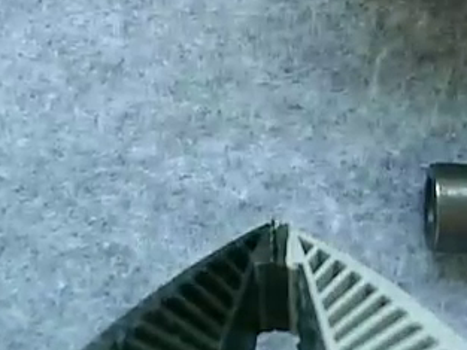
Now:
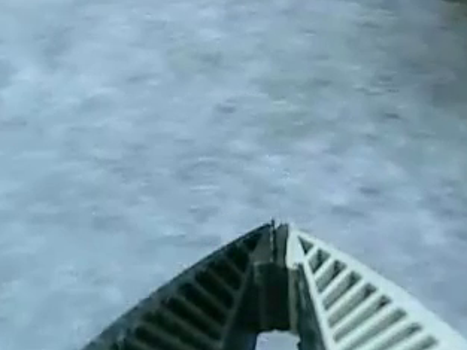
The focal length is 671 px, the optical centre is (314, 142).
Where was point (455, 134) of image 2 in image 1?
[361, 118]
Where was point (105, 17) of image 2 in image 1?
[4, 33]
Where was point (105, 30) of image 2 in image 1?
[5, 47]
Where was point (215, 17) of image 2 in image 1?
[116, 24]
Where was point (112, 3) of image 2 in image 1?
[11, 19]
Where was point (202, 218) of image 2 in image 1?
[114, 225]
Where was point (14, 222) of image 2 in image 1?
out of view
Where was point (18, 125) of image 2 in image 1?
out of view
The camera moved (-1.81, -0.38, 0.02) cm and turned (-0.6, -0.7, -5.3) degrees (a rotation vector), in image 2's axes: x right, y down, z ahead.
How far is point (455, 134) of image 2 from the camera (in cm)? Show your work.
Match in image 1: (361, 118)
Lens distortion: small
With the camera's turn undone = (361, 118) rotated by (0.6, 0.7, 5.3) degrees = (372, 116)
Disparity in x = 372 - 455 = -83 px
Pixels from centre = 372 - 314 = 58 px
Depth = (focal length * move right - pixels from centre * move ahead) / disparity = (671 * (-1.81) - 58 * 0.02) / (-83) = (-1214.51 - 1.16) / (-83) = -1215.67 / (-83) = 14.6 cm
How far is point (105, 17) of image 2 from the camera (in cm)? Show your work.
Match in image 1: (4, 33)
Lens distortion: small
With the camera's turn undone = (4, 33) rotated by (0.6, 0.7, 5.3) degrees = (25, -1)
Disparity in x = 25 - 105 = -80 px
Pixels from centre = 25 - 314 = -289 px
Depth = (focal length * move right - pixels from centre * move ahead) / disparity = (671 * (-1.81) - (-289) * 0.02) / (-80) = (-1214.51 - (-5.78)) / (-80) = -1208.73 / (-80) = 15.1 cm
